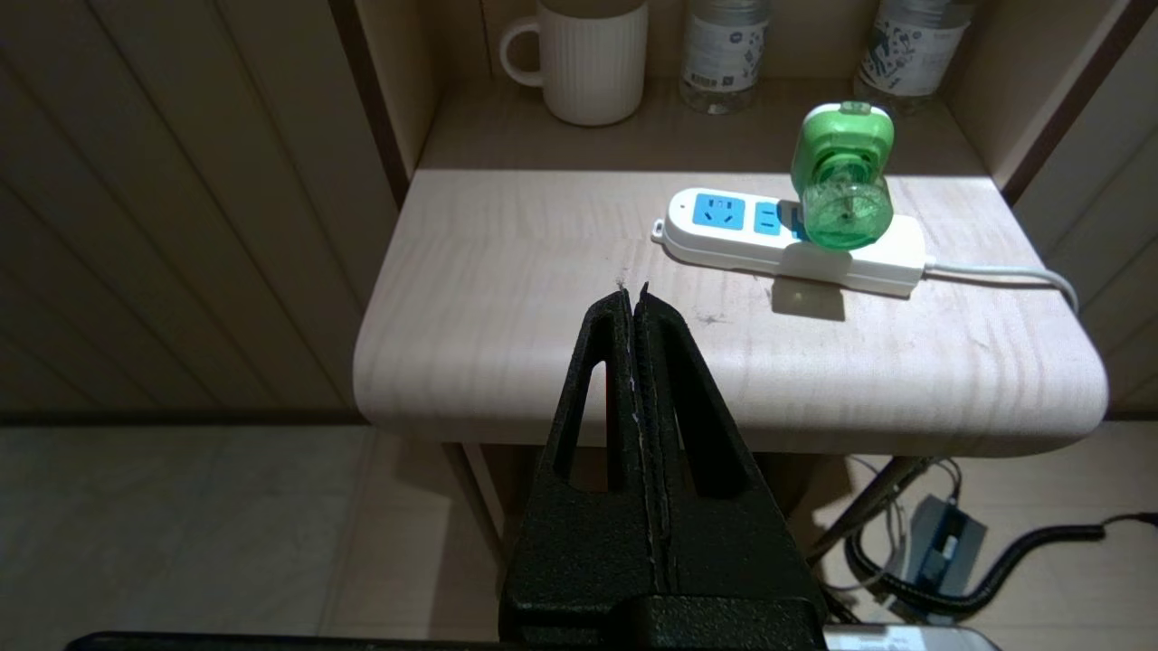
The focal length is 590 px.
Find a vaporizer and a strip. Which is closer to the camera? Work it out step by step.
Vaporizer: at (844, 182), depth ≈ 32.6 cm
Strip: at (724, 245), depth ≈ 38.9 cm
Compare the depths: 32.6 < 38.9
Answer: vaporizer
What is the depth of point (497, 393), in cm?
36.4
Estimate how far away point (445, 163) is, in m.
0.47
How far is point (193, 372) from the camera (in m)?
1.12
